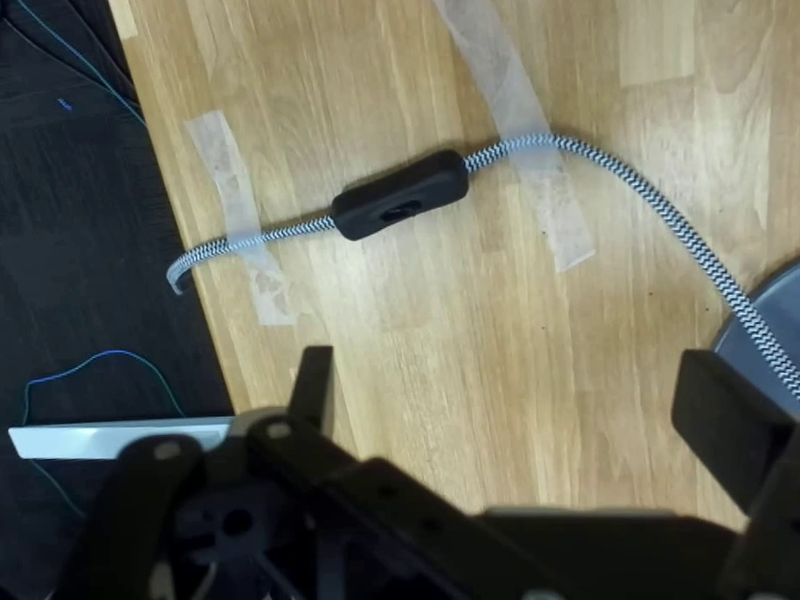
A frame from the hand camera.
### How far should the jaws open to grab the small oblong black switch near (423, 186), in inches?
Roughly 0.8 inches.

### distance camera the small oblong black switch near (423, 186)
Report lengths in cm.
Around 25.3 centimetres.

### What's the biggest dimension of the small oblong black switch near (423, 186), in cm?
It's 5.9 centimetres long.

